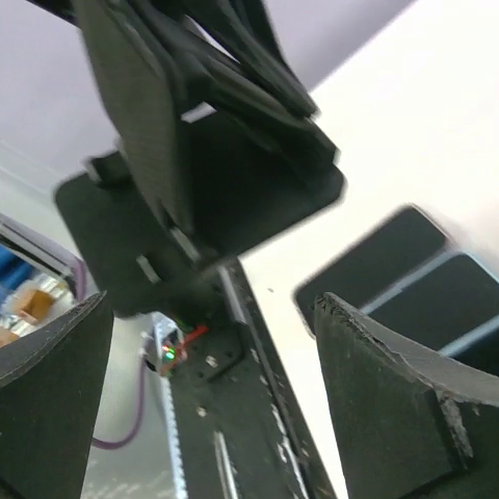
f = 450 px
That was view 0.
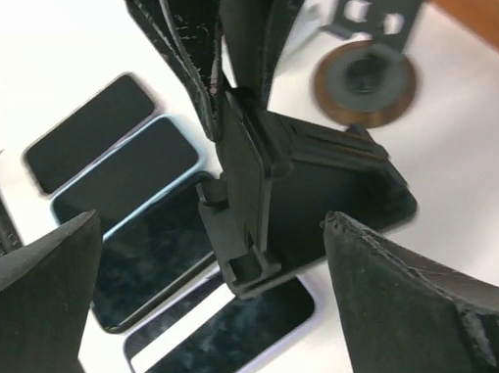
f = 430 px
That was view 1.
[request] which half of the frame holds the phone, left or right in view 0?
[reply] right
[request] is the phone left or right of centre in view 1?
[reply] left
